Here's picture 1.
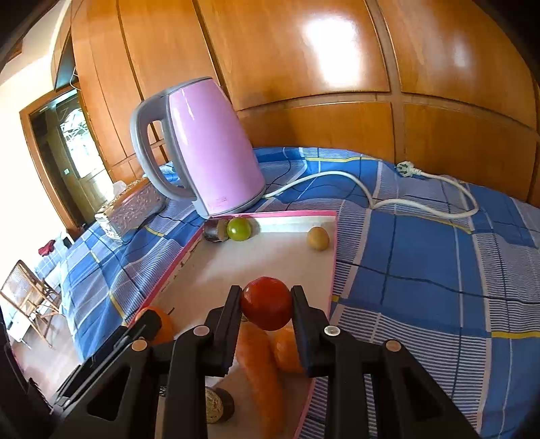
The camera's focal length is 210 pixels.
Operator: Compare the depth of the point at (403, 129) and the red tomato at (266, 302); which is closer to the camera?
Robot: the red tomato at (266, 302)
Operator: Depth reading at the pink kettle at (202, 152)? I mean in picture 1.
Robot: approx. 11.4 in
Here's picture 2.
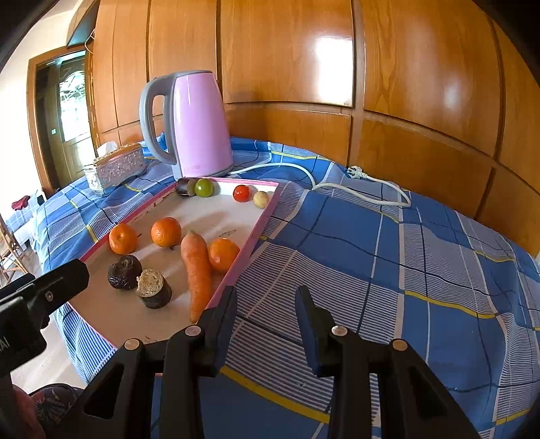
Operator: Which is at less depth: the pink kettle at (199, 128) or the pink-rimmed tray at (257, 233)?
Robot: the pink-rimmed tray
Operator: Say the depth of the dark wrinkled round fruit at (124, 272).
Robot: approx. 6.9 in
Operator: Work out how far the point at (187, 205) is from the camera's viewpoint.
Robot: approx. 13.0 in
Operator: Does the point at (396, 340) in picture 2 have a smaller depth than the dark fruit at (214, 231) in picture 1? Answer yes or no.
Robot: yes
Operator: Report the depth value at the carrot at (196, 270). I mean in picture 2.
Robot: approx. 7.1 in
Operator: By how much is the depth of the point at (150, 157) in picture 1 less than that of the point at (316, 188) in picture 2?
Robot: 3.6 in
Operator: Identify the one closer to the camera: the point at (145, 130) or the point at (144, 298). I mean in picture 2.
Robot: the point at (144, 298)
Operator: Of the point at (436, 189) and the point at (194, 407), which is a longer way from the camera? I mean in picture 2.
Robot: the point at (436, 189)
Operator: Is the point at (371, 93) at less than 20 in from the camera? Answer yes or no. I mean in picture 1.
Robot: yes
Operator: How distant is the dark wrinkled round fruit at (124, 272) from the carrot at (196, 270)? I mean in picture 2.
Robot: approx. 3.2 in
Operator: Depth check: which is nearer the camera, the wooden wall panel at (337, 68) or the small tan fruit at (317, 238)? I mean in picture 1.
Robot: the small tan fruit
